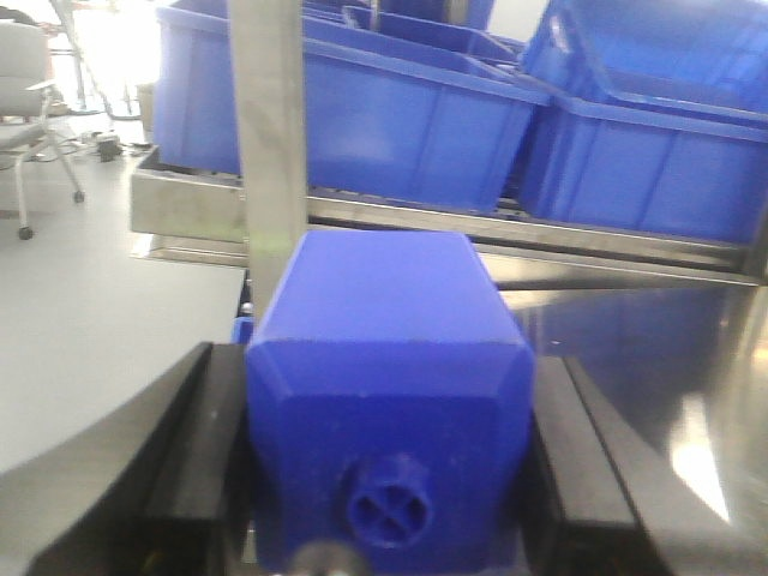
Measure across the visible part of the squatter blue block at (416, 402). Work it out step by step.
Real size ≈ 4.1 cm
Endpoints: (247, 398), (531, 406)
Apparent size = sqrt((531 - 247)^2 + (406 - 398)^2) = 284 px
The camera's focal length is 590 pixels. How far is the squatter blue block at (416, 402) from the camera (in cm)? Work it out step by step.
Depth = focal length * real size / apparent size = 590 * 4.1 / 284 = 8.5 cm
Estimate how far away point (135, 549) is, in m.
0.073
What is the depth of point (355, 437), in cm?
8.2
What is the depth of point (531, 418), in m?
0.091
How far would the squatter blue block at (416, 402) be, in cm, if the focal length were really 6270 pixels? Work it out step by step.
Depth = focal length * real size / apparent size = 6270 * 4.1 / 284 = 90.5 cm
